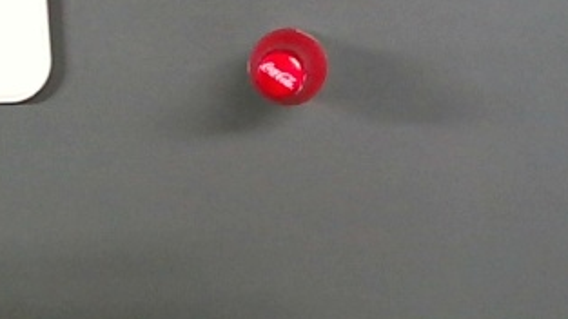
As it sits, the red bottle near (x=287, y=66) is 16 cm tall.
